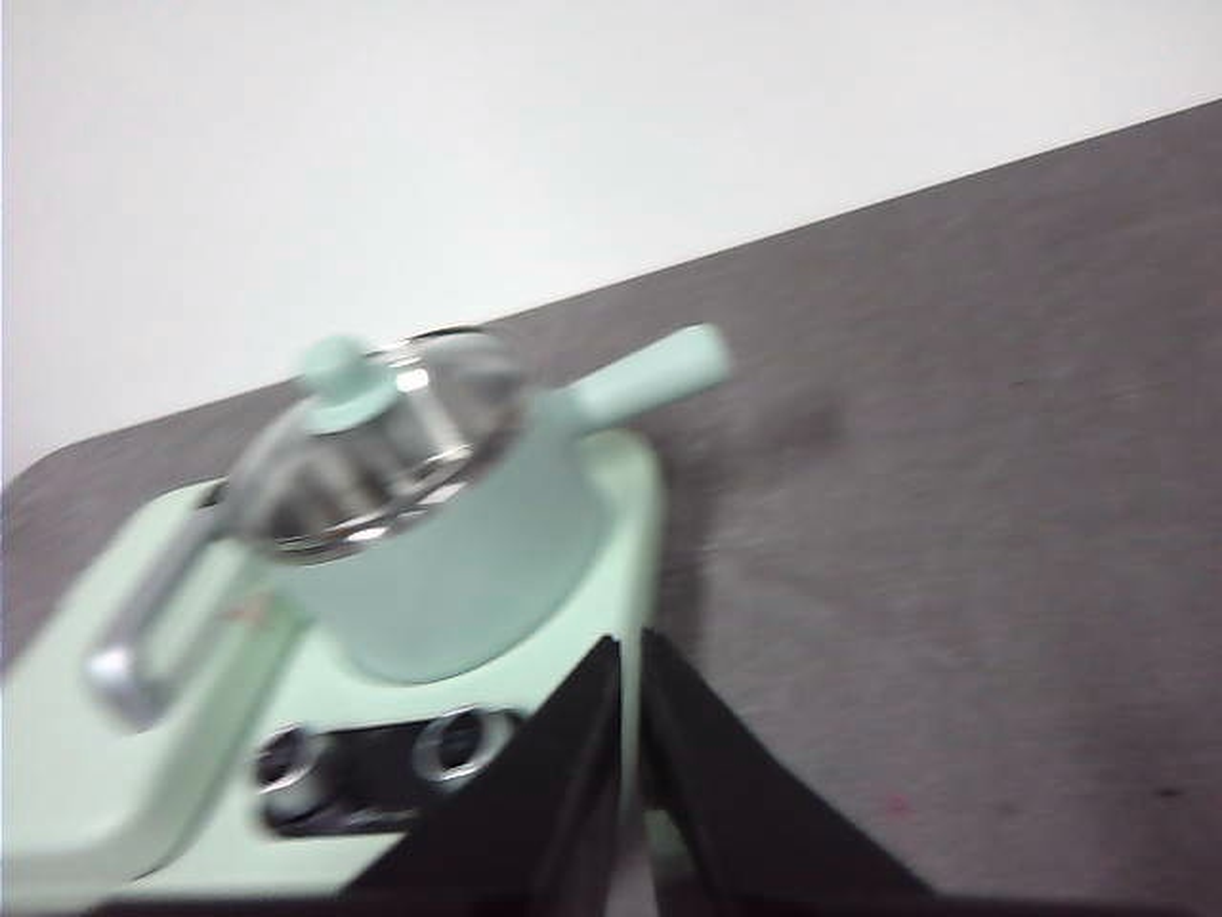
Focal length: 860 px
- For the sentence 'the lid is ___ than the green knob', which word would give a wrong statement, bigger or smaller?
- Smaller
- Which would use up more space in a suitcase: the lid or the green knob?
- The lid
